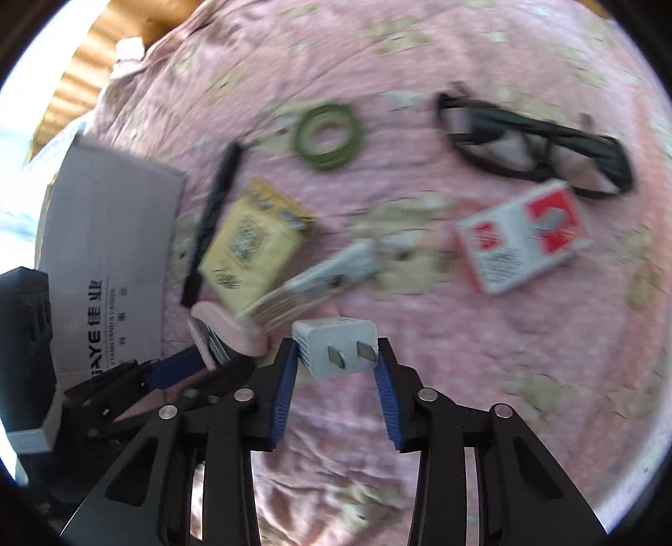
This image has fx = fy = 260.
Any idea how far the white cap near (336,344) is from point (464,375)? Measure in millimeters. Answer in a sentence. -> The 3D distance between the white cap near (336,344) and point (464,375) comes to 79 millimeters.
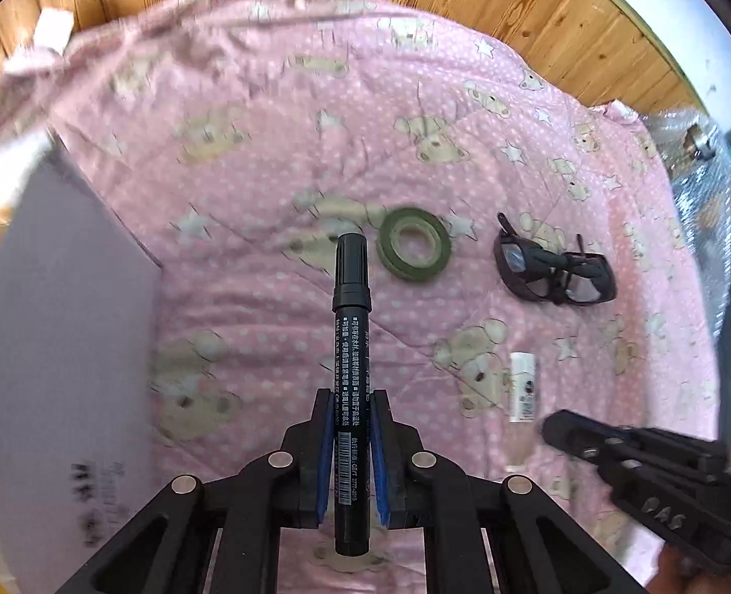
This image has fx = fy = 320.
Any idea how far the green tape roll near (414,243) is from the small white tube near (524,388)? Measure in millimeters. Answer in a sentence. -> The 3D distance between the green tape roll near (414,243) and the small white tube near (524,388) comes to 125 millimeters.
